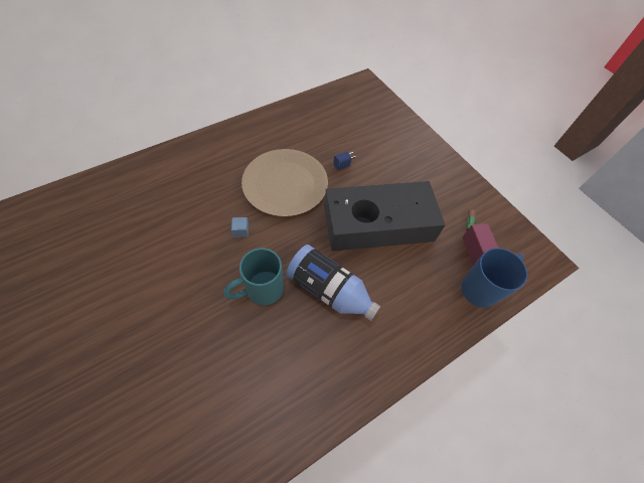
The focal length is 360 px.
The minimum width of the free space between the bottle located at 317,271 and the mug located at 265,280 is 0.7 centimetres.
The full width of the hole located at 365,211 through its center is 5.4 centimetres.
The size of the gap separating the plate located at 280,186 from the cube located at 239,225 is 3.4 centimetres.
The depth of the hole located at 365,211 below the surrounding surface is 5.9 centimetres.
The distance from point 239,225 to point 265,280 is 11.8 centimetres.
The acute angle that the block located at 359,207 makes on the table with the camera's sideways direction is 8 degrees.
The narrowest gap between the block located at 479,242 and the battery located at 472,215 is 0.8 centimetres.
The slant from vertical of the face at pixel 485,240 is 89 degrees.
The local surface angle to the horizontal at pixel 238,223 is 1 degree.
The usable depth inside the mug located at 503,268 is 9.2 centimetres.
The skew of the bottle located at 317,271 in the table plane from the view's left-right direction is 36 degrees.
